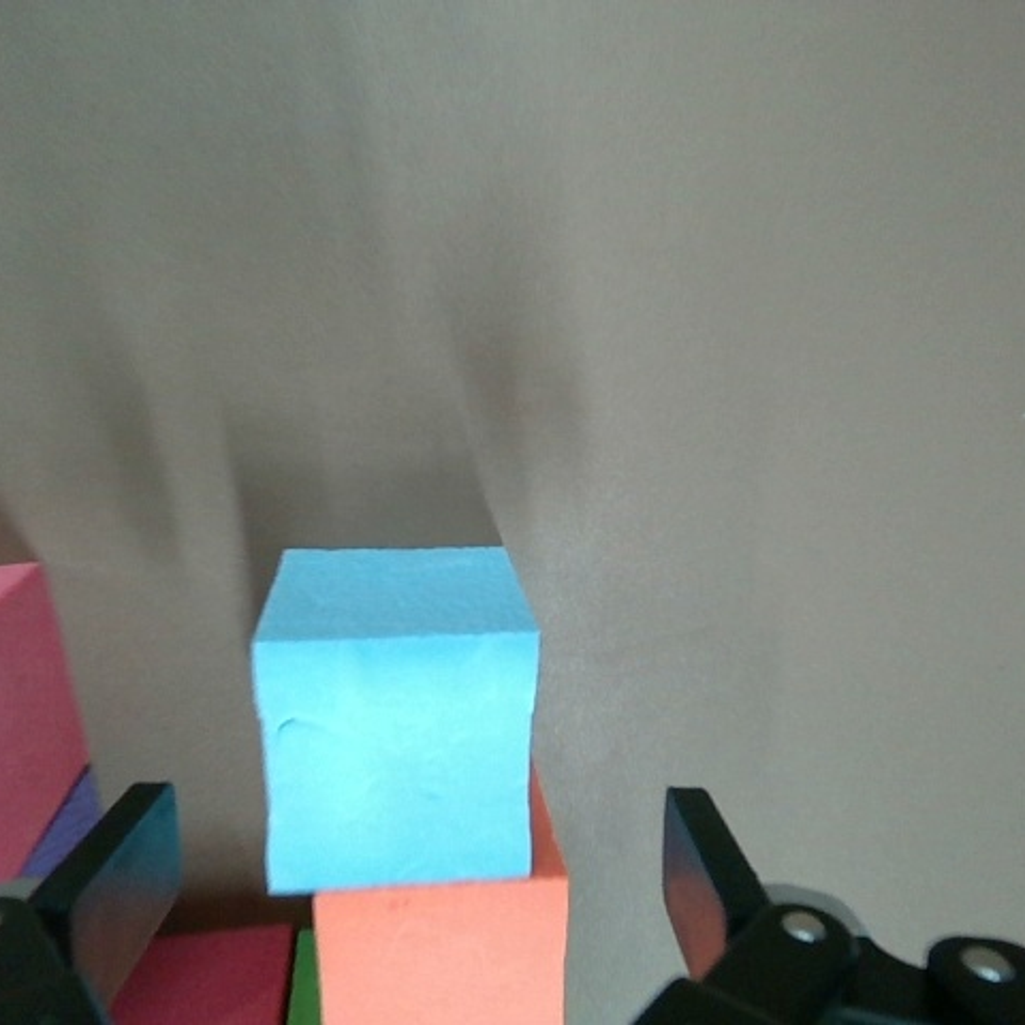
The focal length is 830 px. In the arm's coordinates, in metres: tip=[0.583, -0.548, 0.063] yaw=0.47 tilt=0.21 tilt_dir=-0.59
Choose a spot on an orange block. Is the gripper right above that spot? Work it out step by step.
Orange block: pixel (453, 951)
Going straight down, the gripper lands at: (420, 834)
Error right in the image ≈ 0.005 m
Error up in the image ≈ -0.021 m
Image right, in the arm's axes = (cos(yaw), sin(yaw)) = (cos(0.47), sin(0.47)) = (0.892, 0.453)
Image up, in the arm's axes = (-sin(yaw), cos(yaw)) = (-0.453, 0.892)
Move = error right · image right + error up · image up = 0.005 · (0.892, 0.453) + (-0.021) · (-0.453, 0.892) = (0.014, -0.016) m
Goal = tip + move = (0.583, -0.548) + (0.014, -0.016) = (0.597, -0.564) m
Length of the move = √(0.014² + (-0.016)²) = 0.021 m
Lined up (within 0.02 m)? 0.021 ≥ 0.02, so no
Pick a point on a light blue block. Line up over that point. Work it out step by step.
Light blue block: pixel (396, 656)
Going straight down, the gripper lands at: (420, 834)
Error right in the image ≈ -0.003 m
Error up in the image ≈ 0.044 m
Image right, in the arm's axes = (cos(yaw), sin(yaw)) = (cos(0.47), sin(0.47)) = (0.892, 0.453)
Image up, in the arm's axes = (-sin(yaw), cos(yaw)) = (-0.453, 0.892)
Move = error right · image right + error up · image up = -0.003 · (0.892, 0.453) + 0.044 · (-0.453, 0.892) = (-0.023, 0.038) m
Goal = tip + move = (0.583, -0.548) + (-0.023, 0.038) = (0.560, -0.510) m
Length of the move = √((-0.023)² + 0.038²) = 0.044 m
Already lined up (within 0.02 m)? 0.044 ≥ 0.02, so no
